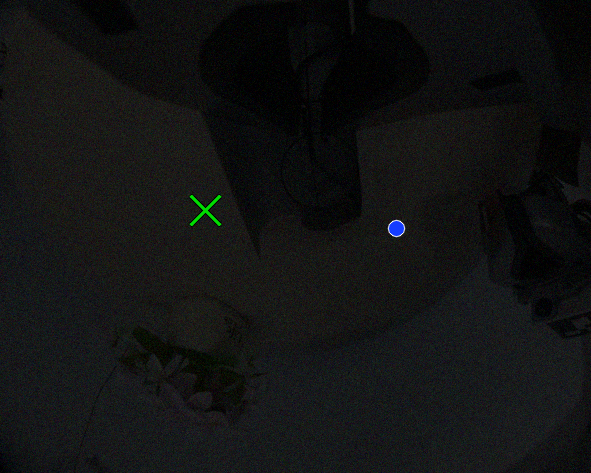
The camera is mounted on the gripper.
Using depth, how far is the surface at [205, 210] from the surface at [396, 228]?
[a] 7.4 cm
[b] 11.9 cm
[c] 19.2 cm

c

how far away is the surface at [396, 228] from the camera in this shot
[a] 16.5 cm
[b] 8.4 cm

a

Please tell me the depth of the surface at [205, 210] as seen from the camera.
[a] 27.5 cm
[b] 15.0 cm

b

